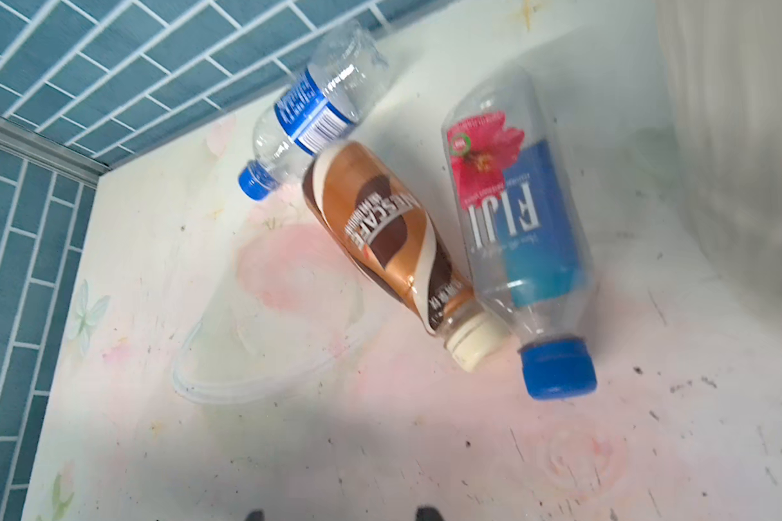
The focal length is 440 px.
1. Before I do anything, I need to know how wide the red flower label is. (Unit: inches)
1.4 inches
